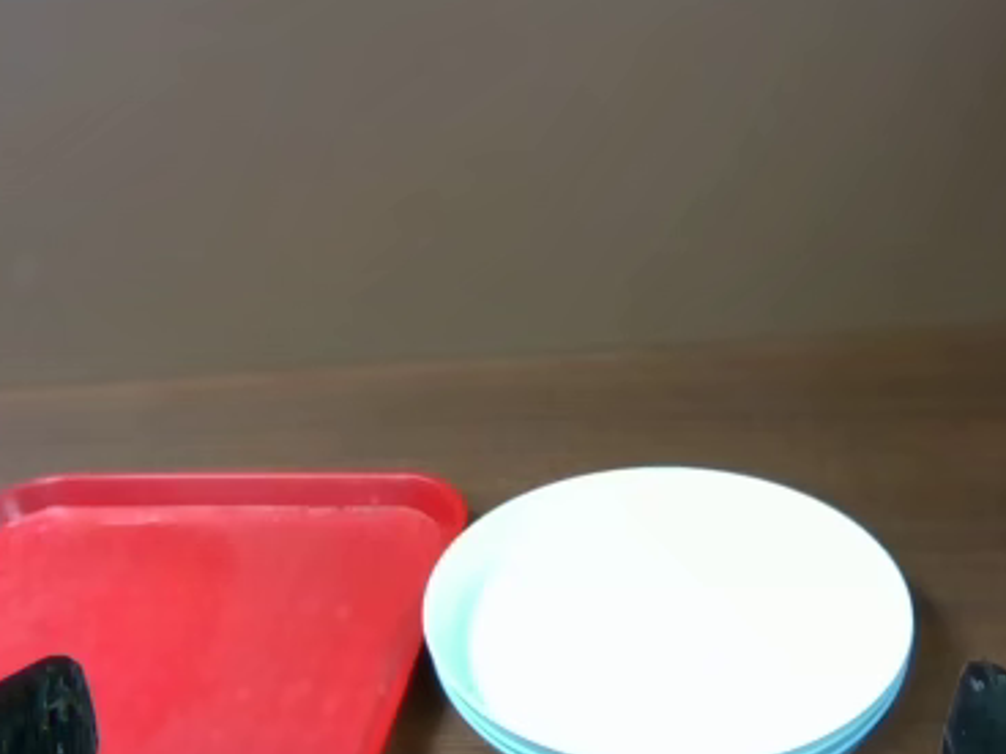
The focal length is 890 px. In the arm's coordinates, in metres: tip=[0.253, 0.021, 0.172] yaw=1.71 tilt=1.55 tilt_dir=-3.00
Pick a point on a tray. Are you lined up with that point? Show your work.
Tray: at (121, 640)
Where the gripper would land if lowered vertically: below the image
Offset right in the image ≈ -0.203 m
Offset up in the image ≈ 0.231 m
Image right, in the arm's axes = (cos(yaw), sin(yaw)) = (cos(1.71), sin(1.71)) = (-0.139, 0.990)
Image up, in the arm's axes = (-sin(yaw), cos(yaw)) = (-0.990, -0.139)
Move = offset right × image right + offset up × image up = -0.203 × (-0.139, 0.990) + 0.231 × (-0.990, -0.139) = (-0.200, -0.233) m
New position = tip + move = (0.253, 0.021) + (-0.200, -0.233) = (0.053, -0.212) m
Distance to move = √((-0.200)² + (-0.233)²) = 0.307 m
Lined up (within 0.02 m)? 0.307 ≥ 0.02, so no
